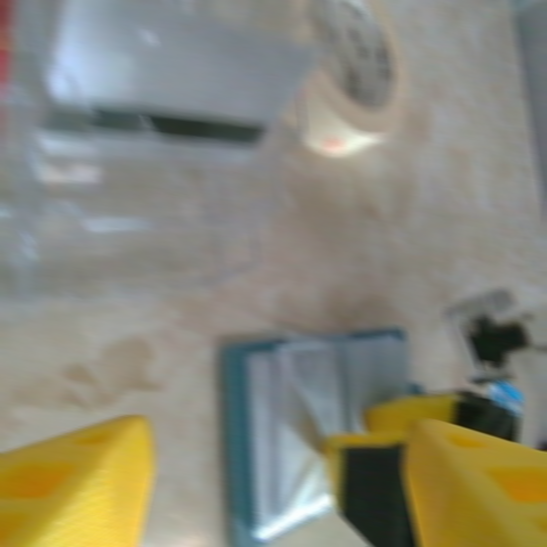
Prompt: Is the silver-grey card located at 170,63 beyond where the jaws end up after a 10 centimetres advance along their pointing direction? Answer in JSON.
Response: {"result": false}

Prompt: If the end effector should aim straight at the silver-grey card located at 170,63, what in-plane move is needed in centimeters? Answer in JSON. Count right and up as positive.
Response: {"right_cm": -3, "up_cm": 7}

